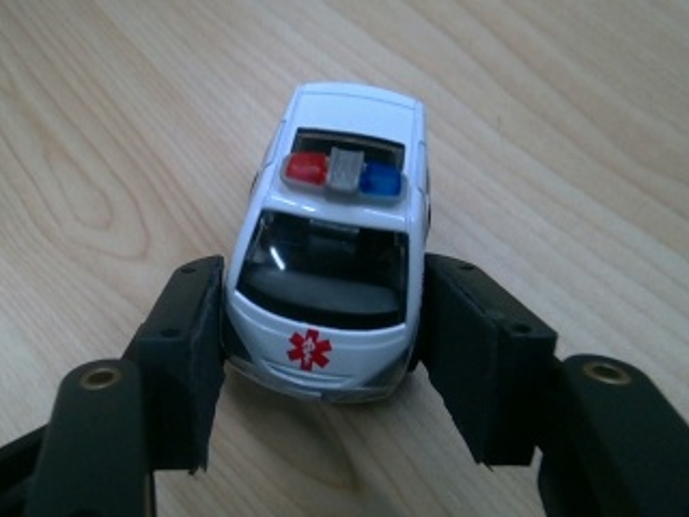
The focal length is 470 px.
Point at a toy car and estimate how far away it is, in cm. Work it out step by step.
Location: (328, 259)
Opposite edges: (244, 228), (423, 253)
Apparent span = √((423 − 244)² + (253 − 228)²) = 181 px
True span ≈ 3.1 cm
Distance = focal length × true span / apparent span = 470 × 3.1 / 181 = 8.0 cm
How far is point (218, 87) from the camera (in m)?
0.140
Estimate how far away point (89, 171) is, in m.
0.130
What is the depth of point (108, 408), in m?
0.061
